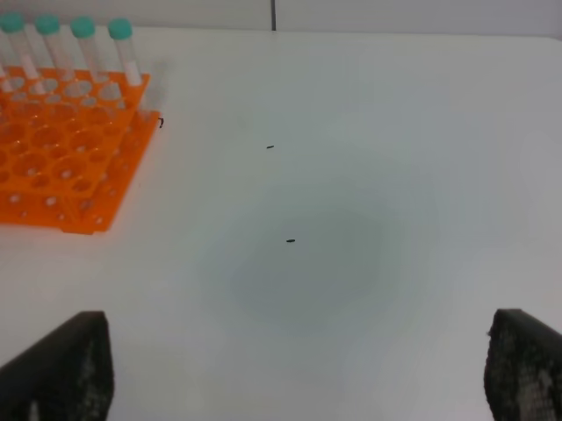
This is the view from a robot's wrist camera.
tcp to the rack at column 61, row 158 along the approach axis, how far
The forward offset of the rack at column 61, row 158 from the gripper's fingertips along the tool axis is 35 cm.
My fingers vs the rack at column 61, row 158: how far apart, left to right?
The left/right displacement of the rack at column 61, row 158 relative to the tool tip is 19 cm to the left.
